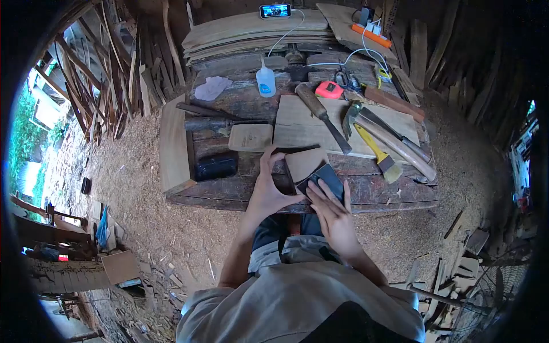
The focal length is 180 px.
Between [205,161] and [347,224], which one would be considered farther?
[205,161]

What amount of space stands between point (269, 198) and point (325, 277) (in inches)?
7.55

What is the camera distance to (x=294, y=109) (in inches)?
17.22

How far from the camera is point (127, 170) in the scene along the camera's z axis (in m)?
1.399

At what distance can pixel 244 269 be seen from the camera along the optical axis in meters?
0.377

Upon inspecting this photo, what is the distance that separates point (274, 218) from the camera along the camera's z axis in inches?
27.10

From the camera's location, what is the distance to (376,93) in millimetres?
425

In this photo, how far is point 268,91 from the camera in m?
0.445

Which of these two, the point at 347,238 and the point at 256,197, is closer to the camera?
the point at 347,238

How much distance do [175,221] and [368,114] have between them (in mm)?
1506

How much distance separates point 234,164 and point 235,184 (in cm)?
5.1

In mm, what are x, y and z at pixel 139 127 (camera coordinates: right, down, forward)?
(-1645, -553, 1560)

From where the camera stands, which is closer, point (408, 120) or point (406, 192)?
point (406, 192)

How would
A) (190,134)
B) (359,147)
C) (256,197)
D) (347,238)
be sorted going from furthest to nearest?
(190,134)
(359,147)
(256,197)
(347,238)

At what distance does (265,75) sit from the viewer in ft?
1.316

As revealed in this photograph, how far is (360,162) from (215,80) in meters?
0.500

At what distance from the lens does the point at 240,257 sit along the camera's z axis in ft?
1.183

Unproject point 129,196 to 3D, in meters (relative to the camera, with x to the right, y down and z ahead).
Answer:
(-1.495, 0.222, 1.286)

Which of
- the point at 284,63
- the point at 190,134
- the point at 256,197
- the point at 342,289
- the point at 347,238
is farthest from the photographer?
the point at 284,63

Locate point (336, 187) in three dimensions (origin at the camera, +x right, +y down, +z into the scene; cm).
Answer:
(12.5, 2.7, 35.2)

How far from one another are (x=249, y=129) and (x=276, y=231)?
40.6cm

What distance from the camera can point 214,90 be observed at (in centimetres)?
48.4

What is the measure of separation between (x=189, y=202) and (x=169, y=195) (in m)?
0.062
